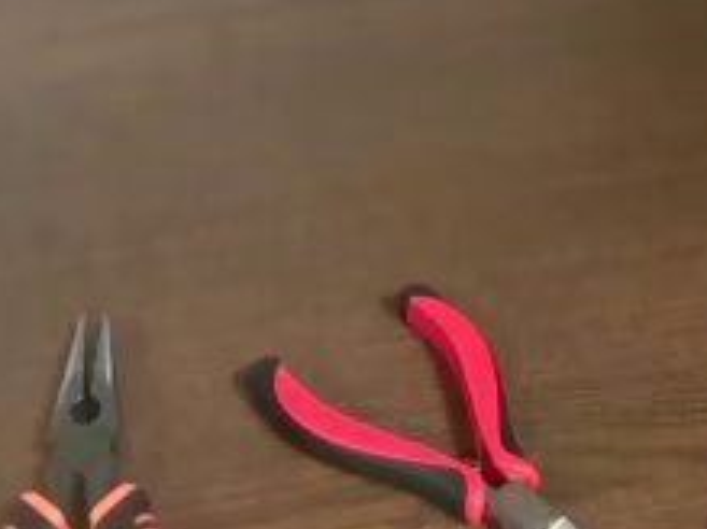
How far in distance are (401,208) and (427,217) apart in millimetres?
11

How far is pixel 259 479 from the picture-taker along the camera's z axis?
29.9cm

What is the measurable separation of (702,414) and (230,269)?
0.16 meters

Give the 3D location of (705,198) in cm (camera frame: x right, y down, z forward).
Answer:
(13.1, -2.5, 40.2)

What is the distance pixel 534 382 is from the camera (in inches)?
12.91

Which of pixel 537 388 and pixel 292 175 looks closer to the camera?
pixel 537 388

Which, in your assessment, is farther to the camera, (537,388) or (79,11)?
(79,11)

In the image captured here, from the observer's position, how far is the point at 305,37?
1.642 feet

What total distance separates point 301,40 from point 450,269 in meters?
0.18

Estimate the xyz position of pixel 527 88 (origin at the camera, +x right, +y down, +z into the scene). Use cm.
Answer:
(7.5, -7.7, 46.3)

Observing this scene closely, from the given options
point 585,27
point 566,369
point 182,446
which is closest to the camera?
point 182,446

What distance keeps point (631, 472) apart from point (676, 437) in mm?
21

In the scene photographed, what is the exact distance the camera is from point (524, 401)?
322mm

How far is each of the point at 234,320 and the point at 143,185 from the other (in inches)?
3.51

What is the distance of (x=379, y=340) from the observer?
34.3 centimetres

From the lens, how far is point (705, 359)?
336 millimetres

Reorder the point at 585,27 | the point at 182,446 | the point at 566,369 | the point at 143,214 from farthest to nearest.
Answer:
the point at 585,27
the point at 143,214
the point at 566,369
the point at 182,446

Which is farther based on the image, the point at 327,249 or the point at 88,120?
the point at 88,120

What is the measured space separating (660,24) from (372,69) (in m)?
0.14

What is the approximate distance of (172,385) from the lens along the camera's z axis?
1.074 ft

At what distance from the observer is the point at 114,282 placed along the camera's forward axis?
0.36m

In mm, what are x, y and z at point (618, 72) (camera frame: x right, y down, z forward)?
(117, -85, 472)

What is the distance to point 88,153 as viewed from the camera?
0.43 metres
